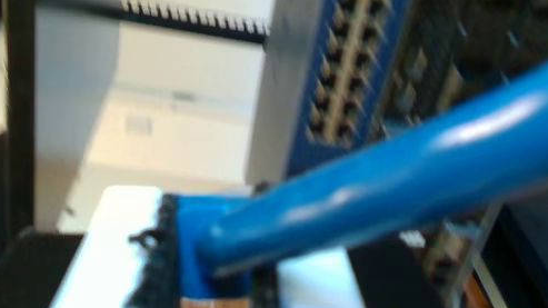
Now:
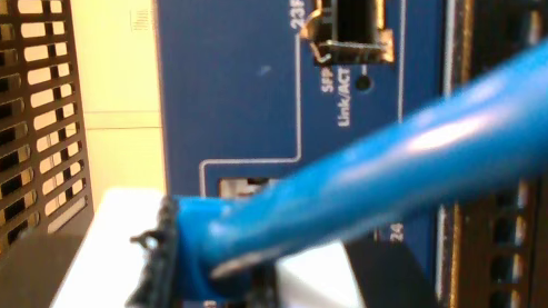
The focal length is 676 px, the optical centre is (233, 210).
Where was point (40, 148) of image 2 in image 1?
out of view
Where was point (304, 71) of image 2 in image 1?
out of view
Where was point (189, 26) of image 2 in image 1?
out of view
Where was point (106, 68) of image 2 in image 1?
out of view
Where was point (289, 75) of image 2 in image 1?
out of view
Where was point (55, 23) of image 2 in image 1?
out of view
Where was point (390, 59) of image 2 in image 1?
out of view
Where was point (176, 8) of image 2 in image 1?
out of view
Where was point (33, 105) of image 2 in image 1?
out of view
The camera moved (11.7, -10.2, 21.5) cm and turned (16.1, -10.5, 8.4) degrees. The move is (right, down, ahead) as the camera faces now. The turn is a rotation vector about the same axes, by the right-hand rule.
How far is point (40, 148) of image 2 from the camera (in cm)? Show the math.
Same point in image 1: out of view, so can't triangulate
Depth by eye ≈ 44.3 cm
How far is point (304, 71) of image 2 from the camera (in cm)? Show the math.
Same point in image 1: out of view, so can't triangulate
Depth by eye ≈ 10.6 cm
